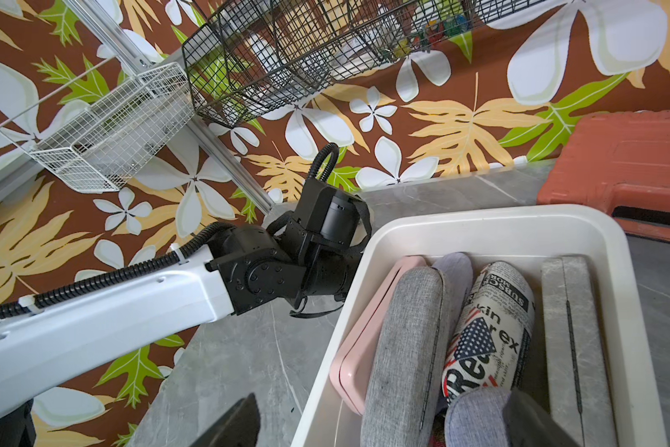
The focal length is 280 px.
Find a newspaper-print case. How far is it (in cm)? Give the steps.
Position in the image: (492, 324)
Edge pixels: (456, 327), (527, 347)
Size in the image = √((527 − 456)² + (347 − 327)²) = 74 px
True size ≈ 6.3 cm
Depth = focal length × true size / size in the image = 280 × 6.3 / 74 = 23.8 cm
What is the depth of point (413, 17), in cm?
35.9
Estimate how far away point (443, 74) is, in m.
0.483
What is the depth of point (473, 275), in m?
0.326
